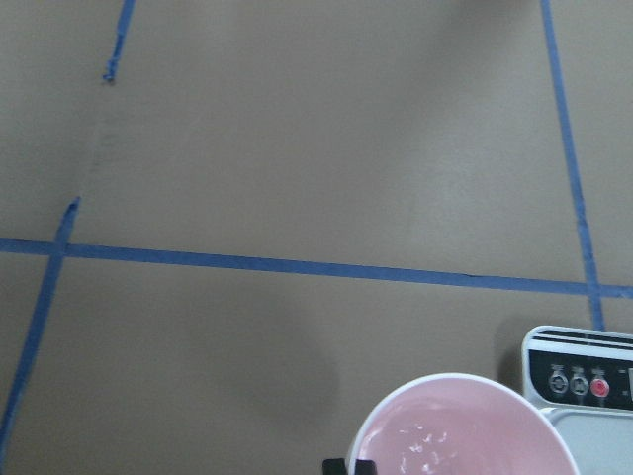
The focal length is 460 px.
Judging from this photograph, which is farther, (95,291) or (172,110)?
(172,110)

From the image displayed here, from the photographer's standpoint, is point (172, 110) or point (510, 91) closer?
point (172, 110)

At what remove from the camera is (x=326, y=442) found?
30.2 cm

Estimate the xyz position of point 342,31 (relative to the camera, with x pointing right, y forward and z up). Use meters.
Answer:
(0.024, 0.422, 0.192)

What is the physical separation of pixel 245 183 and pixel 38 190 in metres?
0.154

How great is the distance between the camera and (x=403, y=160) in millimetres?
381

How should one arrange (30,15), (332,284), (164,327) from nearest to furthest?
(164,327) < (332,284) < (30,15)

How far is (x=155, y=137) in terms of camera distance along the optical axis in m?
0.367

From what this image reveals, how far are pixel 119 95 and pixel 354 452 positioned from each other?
33.0cm

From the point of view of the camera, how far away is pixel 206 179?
0.359 m

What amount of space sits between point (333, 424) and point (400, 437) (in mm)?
90

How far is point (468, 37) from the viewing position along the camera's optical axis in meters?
0.434

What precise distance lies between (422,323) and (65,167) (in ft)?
0.962

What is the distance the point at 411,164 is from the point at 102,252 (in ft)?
0.815

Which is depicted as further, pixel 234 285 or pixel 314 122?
pixel 314 122

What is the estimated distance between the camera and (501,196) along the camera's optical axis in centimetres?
37.8

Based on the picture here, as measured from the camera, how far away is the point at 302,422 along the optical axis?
1.001 feet

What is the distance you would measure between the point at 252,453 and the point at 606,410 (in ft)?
0.762

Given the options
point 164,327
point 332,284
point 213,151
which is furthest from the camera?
point 213,151

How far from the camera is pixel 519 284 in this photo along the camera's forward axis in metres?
0.352

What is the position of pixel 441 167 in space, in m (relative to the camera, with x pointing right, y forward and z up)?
(0.103, 0.382, 0.060)

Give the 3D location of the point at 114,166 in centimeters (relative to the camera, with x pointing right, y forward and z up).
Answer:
(-15.6, 35.5, 5.7)

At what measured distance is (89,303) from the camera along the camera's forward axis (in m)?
0.319
